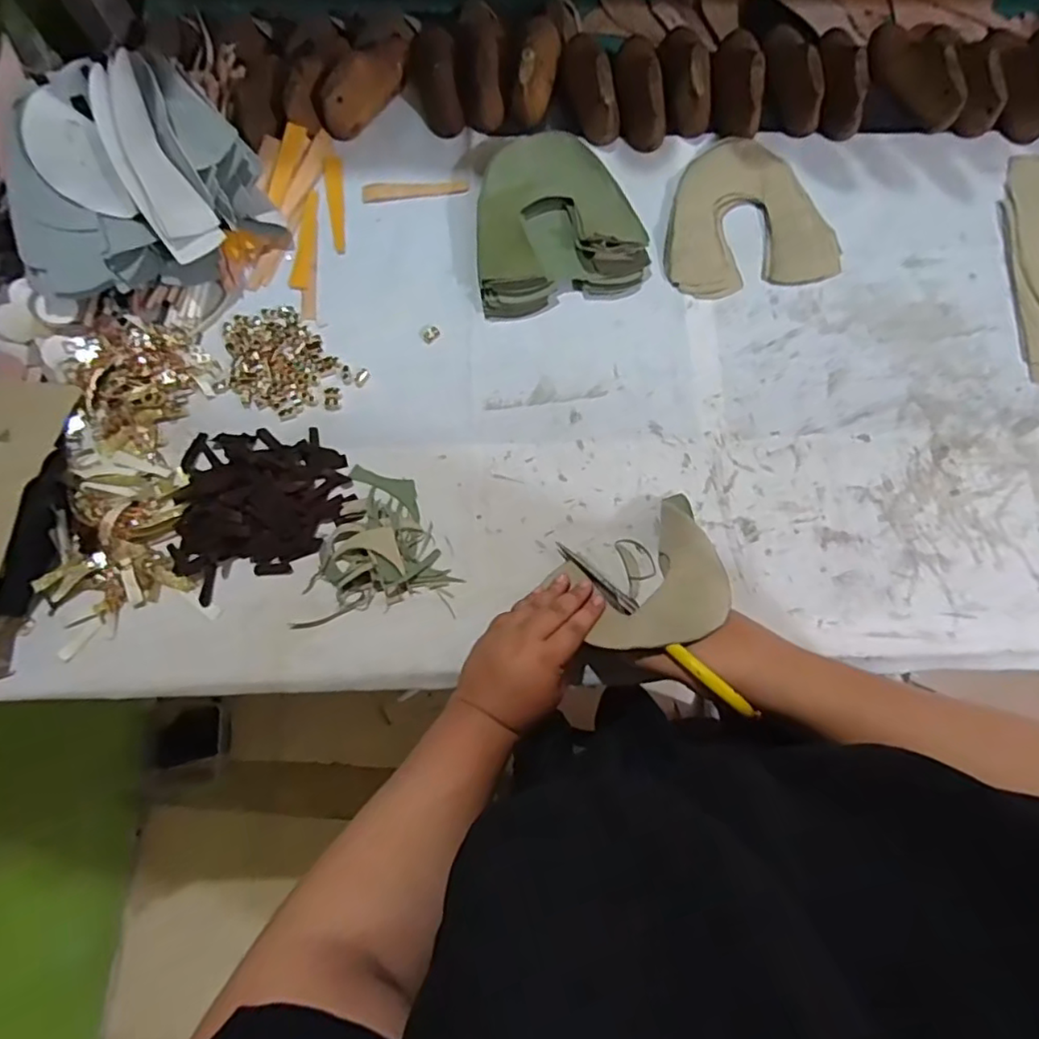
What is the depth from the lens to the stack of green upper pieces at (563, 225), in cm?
63.6
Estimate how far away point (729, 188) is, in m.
0.640
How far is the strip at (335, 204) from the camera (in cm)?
66.8
